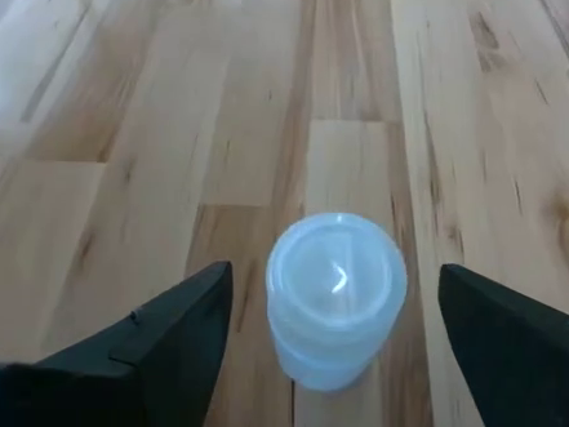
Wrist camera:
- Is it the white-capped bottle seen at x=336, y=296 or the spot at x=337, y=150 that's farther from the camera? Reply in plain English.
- The spot at x=337, y=150, by depth.
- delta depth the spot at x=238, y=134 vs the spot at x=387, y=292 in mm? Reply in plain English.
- By about 104 mm.
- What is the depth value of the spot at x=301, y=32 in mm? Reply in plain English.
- About 230 mm from the camera.
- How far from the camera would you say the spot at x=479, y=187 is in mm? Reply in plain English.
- Roughly 172 mm from the viewpoint.
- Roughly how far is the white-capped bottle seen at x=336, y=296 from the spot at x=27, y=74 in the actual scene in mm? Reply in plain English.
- Roughly 213 mm in a straight line.
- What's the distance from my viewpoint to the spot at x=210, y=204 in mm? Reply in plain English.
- It's 173 mm away.
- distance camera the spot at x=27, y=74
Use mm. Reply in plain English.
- The camera is 220 mm from the spot at x=27, y=74.
